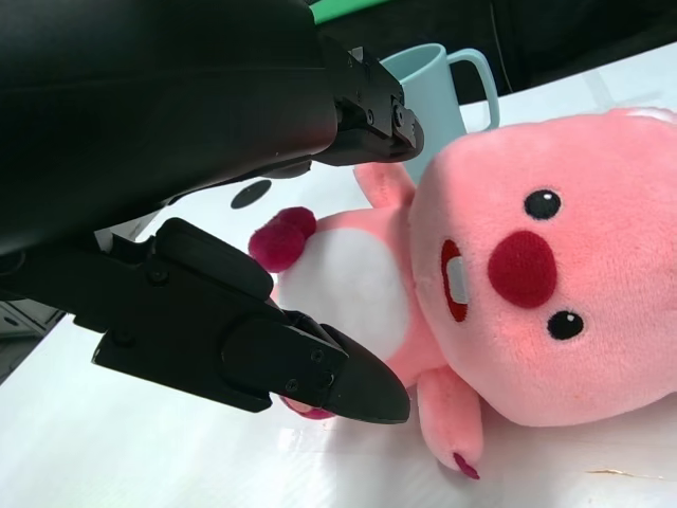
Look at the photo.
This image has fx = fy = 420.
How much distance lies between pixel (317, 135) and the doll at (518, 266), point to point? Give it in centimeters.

The distance is about 7.6 centimeters.

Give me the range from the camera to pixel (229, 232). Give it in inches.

The depth is 17.5 inches.

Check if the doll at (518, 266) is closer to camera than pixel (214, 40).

nope

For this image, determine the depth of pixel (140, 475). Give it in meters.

I'd estimate 0.237 meters.

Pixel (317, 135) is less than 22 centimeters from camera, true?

yep

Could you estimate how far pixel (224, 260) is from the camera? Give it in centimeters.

Pixel (224, 260) sits about 9.7 centimeters away.

